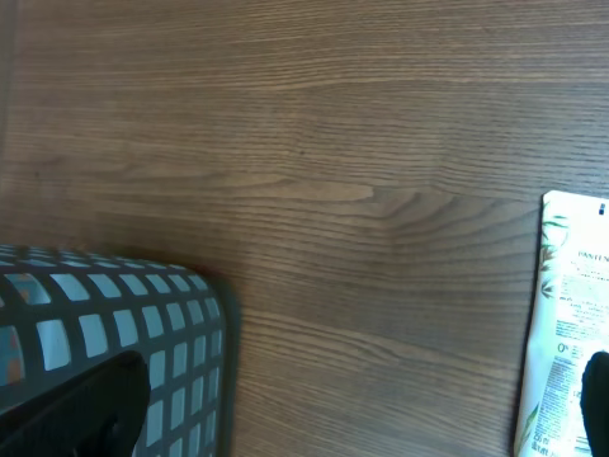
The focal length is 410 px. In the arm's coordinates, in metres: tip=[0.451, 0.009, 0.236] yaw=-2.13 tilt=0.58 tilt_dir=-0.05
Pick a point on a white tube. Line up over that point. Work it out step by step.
White tube: at (602, 234)
Going straight down, the gripper lands at: (450, 286)
Offset right in the picture ≈ 0.103 m
Offset up in the picture ≈ 0.041 m
Picture right, in the arm's axes = (cos(yaw), sin(yaw)) = (cos(-2.13), sin(-2.13)) = (-0.531, -0.848)
Picture up, in the arm's axes = (-sin(yaw), cos(yaw)) = (0.848, -0.531)
Move = offset right × picture right + offset up × picture up = 0.103 × (-0.531, -0.848) + 0.041 × (0.848, -0.531) = (-0.020, -0.109) m
Target = tip + move = (0.451, 0.009) + (-0.020, -0.109) = (0.431, -0.100) m
Length of the move = √((-0.020)² + (-0.109)²) = 0.111 m
Lined up before the move (within 0.02 m)? 0.111 ≥ 0.02, so no
